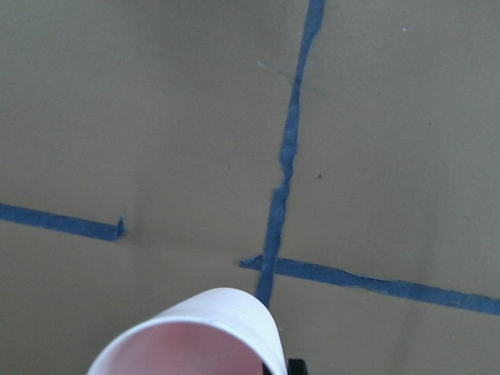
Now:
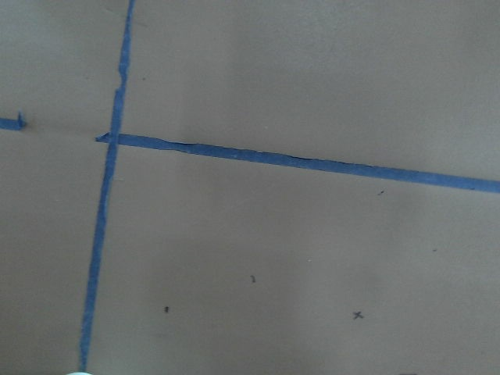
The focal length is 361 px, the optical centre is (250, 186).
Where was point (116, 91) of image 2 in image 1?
[276, 191]
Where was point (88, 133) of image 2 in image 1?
[229, 254]
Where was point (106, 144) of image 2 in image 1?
[257, 273]
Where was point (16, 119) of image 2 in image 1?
[113, 224]
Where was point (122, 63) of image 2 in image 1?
[285, 150]
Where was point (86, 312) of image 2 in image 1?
out of view
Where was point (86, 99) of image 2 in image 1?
[226, 201]
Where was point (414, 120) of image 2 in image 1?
out of view
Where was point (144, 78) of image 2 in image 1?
[319, 175]
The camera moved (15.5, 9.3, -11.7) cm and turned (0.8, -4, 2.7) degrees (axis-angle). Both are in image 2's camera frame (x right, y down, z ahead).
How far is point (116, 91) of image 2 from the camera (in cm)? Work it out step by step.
In image 1: (276, 191)
Lens distortion: small
Corrected for the turn = (276, 191) rotated by (-0.8, 4, -2.7) degrees = (302, 194)
Parallax in x = 302 - 116 = 186 px
Pixels from centre = 302 - 250 = 52 px
Depth = (focal length * move right - pixels from centre * move ahead) / parallax = (361 * 15.5 - 52 * (-11.7)) / 186 = (5595.5 - (-608.4)) / 186 = 6203.9 / 186 = 33.4 cm
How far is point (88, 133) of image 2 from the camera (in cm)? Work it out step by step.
In image 1: (229, 254)
Lens distortion: small
Corrected for the turn = (229, 254) rotated by (-0.8, 4, -2.7) degrees = (258, 259)
Parallax in x = 258 - 88 = 170 px
Pixels from centre = 258 - 250 = 8 px
Depth = (focal length * move right - pixels from centre * move ahead) / parallax = (361 * 15.5 - 8 * (-11.7)) / 170 = (5595.5 - (-93.6)) / 170 = 5689.1 / 170 = 33.5 cm
